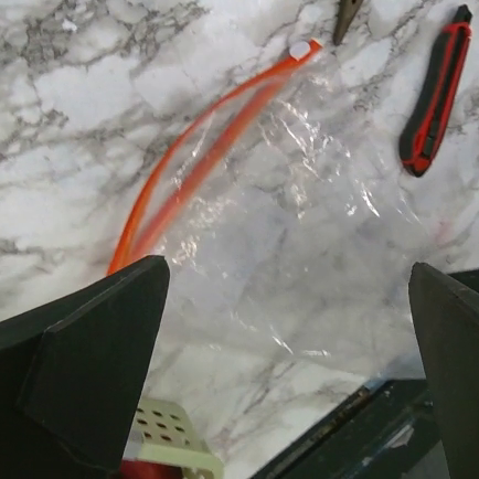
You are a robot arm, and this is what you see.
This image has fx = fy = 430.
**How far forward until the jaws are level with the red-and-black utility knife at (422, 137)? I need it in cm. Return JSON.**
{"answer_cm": 23.1}

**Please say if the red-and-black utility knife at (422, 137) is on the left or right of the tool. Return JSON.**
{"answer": "right"}

